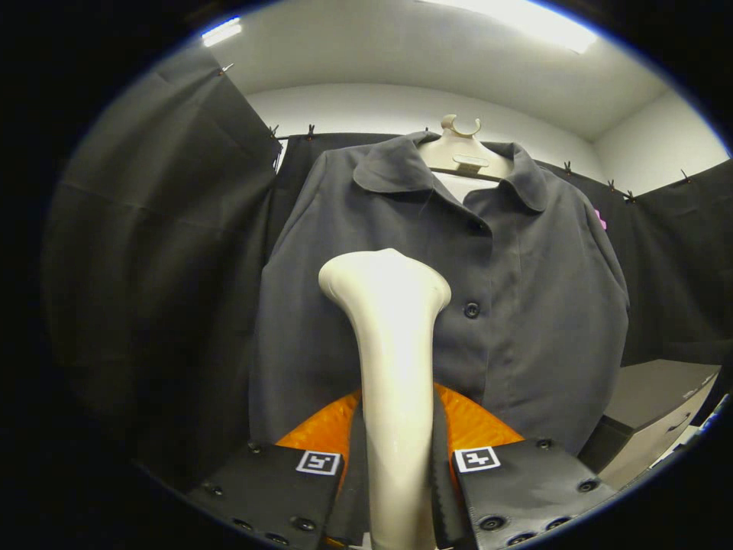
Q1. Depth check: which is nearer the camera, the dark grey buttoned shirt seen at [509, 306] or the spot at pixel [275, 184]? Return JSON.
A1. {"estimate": "dark grey buttoned shirt seen at [509, 306]"}

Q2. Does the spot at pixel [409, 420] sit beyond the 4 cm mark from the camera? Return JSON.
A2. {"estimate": true}

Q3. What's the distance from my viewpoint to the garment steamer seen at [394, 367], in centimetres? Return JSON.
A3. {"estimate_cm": 11.2}

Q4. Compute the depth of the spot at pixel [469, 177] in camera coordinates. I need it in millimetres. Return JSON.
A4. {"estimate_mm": 283}

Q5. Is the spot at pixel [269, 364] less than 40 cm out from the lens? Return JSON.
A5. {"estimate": true}

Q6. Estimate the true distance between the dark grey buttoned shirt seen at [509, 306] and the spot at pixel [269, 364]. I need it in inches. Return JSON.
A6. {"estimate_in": 9.3}

